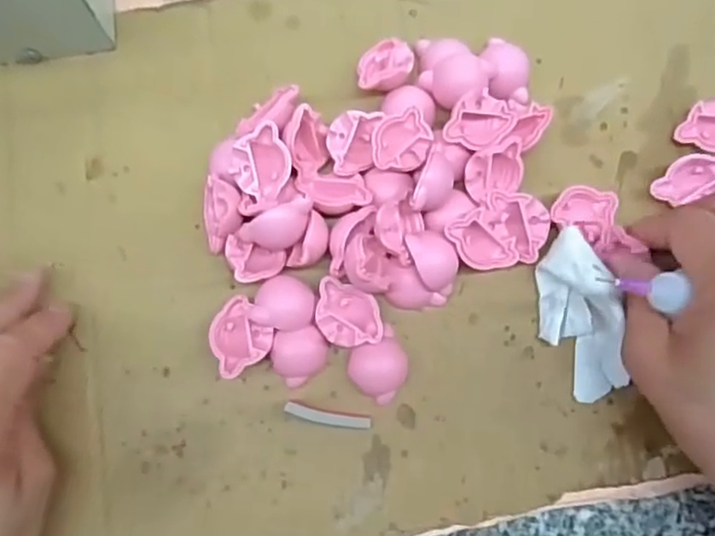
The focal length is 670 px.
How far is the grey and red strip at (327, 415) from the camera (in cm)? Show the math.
Endpoints: (283, 407), (371, 426)
Actual span ≈ 4.2 cm
Span in pixels = sqrt((371 - 283)^2 + (426 - 407)^2) = 90 px
Distance = focal length * actual span / span in pixels = 670 * 4.2 / 90 = 31.3 cm
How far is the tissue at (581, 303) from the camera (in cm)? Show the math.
Endpoints: (574, 225), (587, 403)
Actual span ≈ 8.3 cm
Span in pixels = sqrt((587 - 574)^2 + (403 - 225)^2) = 178 px
Distance = focal length * actual span / span in pixels = 670 * 8.3 / 178 = 31.2 cm
